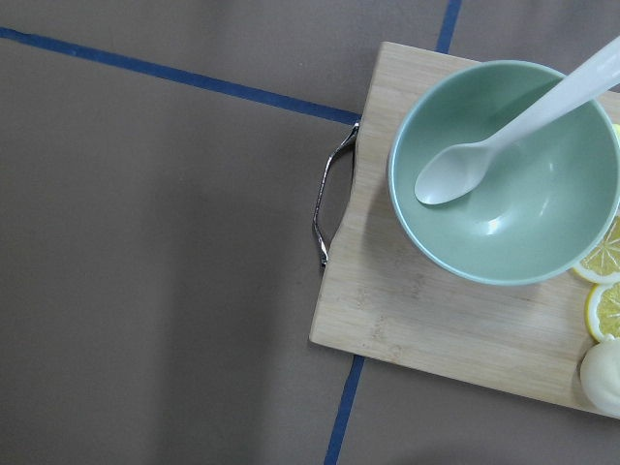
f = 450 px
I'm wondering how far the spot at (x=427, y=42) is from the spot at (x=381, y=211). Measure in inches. 5.5 in.
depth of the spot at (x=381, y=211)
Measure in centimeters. 34.6 cm.
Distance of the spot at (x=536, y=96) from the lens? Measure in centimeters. 28.9 cm.
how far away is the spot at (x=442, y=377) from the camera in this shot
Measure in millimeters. 356 mm.
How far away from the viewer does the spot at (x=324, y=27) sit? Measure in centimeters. 35.5 cm.
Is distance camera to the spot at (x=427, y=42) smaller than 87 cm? Yes.
